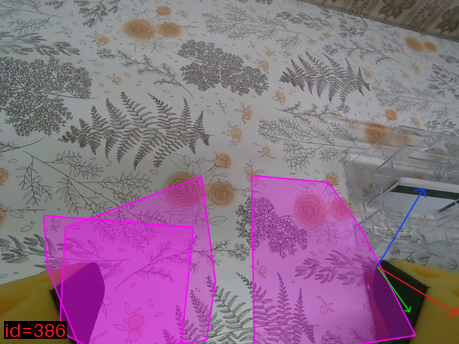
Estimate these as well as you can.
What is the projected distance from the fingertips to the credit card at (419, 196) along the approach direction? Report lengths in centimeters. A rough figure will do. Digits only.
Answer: 19
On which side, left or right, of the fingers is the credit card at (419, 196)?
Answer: right
